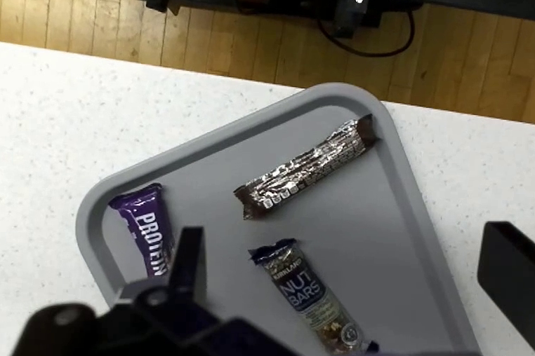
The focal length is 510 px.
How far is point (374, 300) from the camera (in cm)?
49.5
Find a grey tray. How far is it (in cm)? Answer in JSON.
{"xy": [382, 249], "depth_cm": 48.5}
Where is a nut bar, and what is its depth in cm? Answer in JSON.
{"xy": [309, 297], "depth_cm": 47.5}
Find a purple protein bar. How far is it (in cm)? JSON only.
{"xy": [147, 227], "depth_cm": 45.7}
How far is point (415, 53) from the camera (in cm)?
128.6
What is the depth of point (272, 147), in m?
0.467
